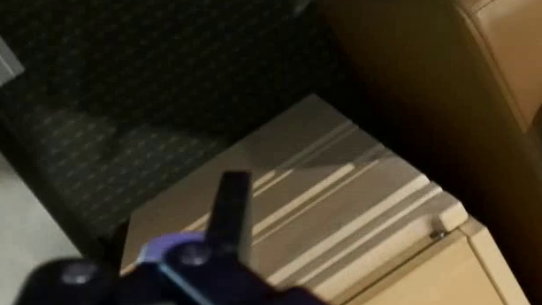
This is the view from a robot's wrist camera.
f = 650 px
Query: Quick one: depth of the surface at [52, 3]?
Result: approximately 1.165 metres
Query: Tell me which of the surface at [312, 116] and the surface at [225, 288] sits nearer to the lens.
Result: the surface at [225, 288]
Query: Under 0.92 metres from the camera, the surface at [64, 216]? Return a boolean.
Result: false
